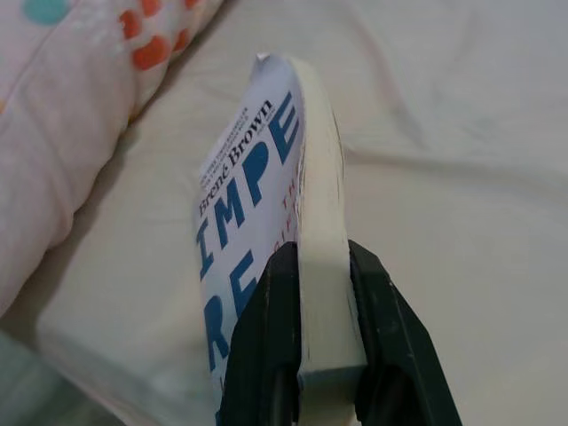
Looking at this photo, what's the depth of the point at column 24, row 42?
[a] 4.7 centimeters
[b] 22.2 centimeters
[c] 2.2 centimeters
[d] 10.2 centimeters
b
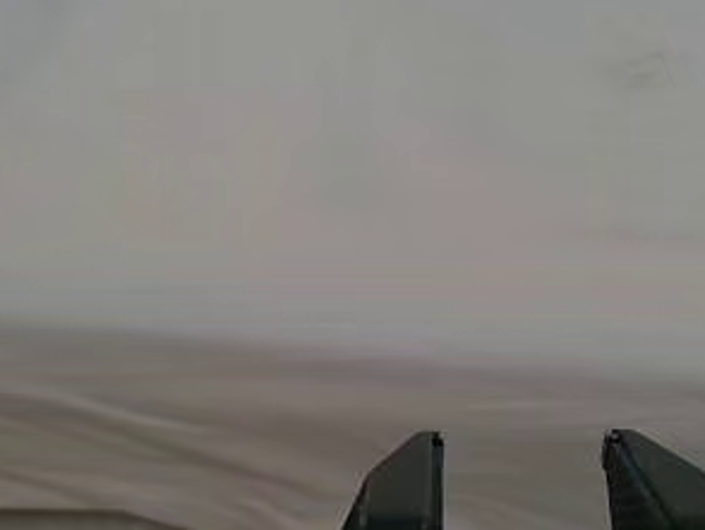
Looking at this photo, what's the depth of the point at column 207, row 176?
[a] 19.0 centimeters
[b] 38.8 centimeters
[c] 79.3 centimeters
b
